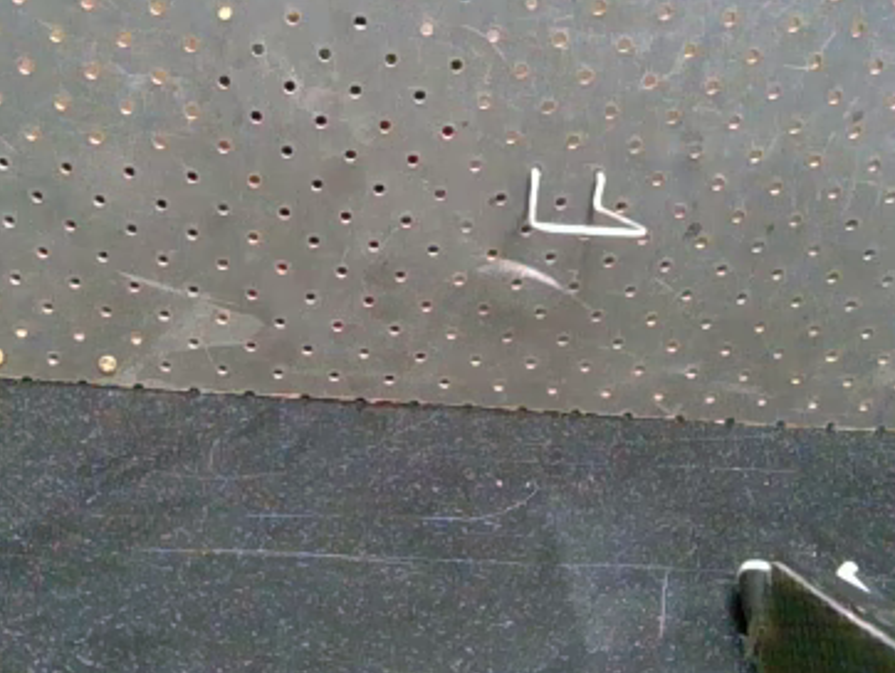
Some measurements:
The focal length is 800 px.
the pegboard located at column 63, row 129 distance from fingertips (millimetres): 281
the metal hook located at column 629, row 231 horizontal side vs hand: right
remaining end effector advance to the metal hook located at column 629, row 231 (millimetres): 252
